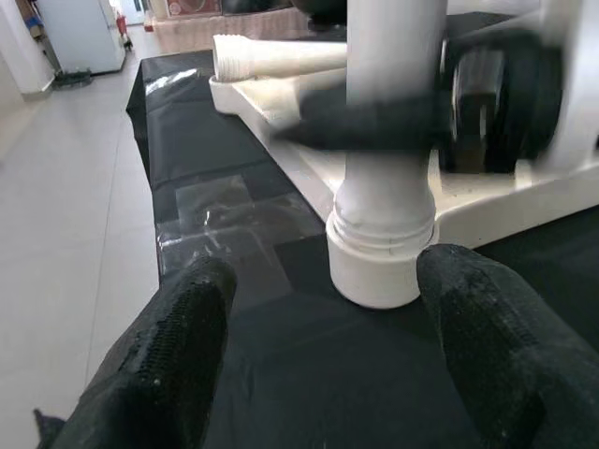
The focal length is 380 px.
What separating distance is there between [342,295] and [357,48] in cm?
13.9

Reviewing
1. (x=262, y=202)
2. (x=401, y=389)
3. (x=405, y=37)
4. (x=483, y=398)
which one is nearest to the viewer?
(x=483, y=398)

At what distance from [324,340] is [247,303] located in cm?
5.3

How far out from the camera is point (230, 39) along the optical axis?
409mm

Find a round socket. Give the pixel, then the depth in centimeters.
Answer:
(378, 272), 20.3 centimeters

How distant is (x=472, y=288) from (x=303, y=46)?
0.390 metres

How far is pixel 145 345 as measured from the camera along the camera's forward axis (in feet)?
0.208

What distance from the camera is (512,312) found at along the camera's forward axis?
65 mm

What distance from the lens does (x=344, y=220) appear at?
20.8 cm

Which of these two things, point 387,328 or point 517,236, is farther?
point 517,236

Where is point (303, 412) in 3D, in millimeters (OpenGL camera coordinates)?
(2, -88, -175)

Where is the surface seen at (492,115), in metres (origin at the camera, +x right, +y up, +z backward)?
(0.063, 0.035, -0.120)

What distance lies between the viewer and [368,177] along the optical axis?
0.183 meters

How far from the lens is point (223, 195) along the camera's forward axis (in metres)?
0.332

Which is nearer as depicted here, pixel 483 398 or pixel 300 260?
pixel 483 398

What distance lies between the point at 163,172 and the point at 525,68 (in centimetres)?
33.2

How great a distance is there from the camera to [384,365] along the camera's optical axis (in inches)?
7.52

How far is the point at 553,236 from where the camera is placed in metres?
0.257
